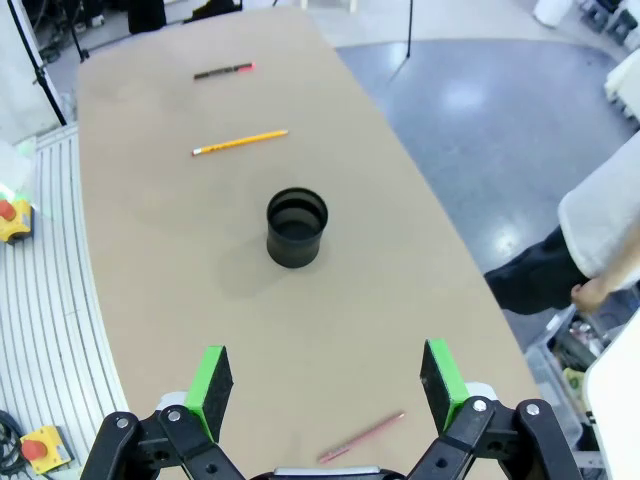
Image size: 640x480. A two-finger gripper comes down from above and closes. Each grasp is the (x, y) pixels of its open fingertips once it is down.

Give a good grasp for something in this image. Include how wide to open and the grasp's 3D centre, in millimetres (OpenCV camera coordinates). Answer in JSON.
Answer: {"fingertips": [[264, 236], [323, 243]], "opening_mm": 90, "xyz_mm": [-40, -13, 557]}

